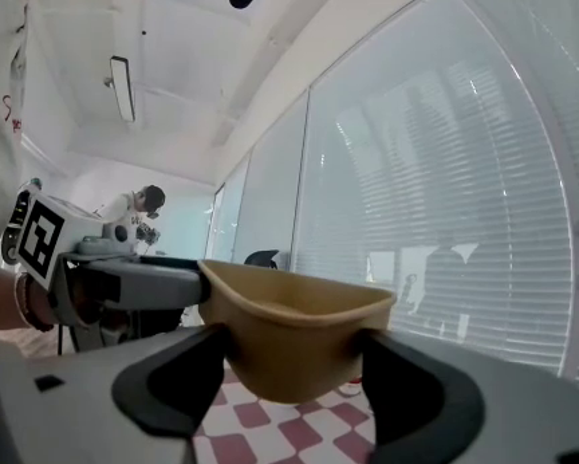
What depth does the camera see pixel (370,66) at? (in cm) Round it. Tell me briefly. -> From the lens, pixel (370,66) is about 82 cm away.
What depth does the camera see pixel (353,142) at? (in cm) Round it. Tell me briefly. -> From the lens, pixel (353,142) is about 87 cm away.
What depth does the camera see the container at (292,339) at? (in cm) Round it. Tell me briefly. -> From the lens, the container at (292,339) is about 8 cm away.
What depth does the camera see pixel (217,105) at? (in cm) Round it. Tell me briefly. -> From the lens, pixel (217,105) is about 282 cm away.
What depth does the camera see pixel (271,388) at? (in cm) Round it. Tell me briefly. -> From the lens, pixel (271,388) is about 8 cm away.
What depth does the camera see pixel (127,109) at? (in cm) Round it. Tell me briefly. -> From the lens, pixel (127,109) is about 203 cm away.
